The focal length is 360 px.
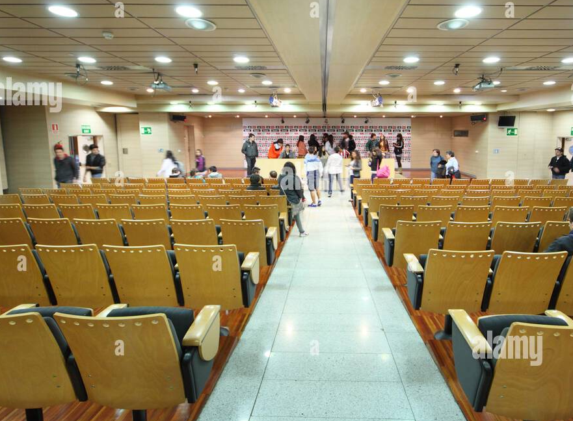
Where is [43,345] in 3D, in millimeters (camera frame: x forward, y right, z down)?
(1990, -1241, 701)

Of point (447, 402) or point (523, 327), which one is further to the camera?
point (447, 402)

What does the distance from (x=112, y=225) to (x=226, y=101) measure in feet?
44.5

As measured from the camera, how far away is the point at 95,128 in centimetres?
1573

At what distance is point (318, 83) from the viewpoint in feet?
35.4

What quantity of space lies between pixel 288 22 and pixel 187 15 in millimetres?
1407

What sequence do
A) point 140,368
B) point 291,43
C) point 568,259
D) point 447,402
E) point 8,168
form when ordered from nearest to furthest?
point 140,368 → point 447,402 → point 568,259 → point 291,43 → point 8,168

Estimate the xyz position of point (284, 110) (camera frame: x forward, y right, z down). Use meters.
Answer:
(17.27, -0.02, -4.72)

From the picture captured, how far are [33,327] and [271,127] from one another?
65.1 feet

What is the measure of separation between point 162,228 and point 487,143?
1629 centimetres

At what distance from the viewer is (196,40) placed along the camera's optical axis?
259 inches

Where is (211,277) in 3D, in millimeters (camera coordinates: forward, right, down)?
(3306, -656, 600)

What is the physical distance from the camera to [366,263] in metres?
5.36

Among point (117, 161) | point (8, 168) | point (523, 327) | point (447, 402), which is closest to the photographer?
point (523, 327)

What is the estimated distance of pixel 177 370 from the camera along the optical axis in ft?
6.61

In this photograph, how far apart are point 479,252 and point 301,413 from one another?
1.80m

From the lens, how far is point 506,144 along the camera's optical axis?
15819mm

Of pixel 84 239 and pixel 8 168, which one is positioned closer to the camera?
pixel 84 239

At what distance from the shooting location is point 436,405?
2.39 meters

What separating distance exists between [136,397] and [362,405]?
4.64 feet

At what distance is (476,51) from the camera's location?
22.9 feet

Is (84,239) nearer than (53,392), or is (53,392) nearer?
(53,392)

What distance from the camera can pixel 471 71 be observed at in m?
9.17
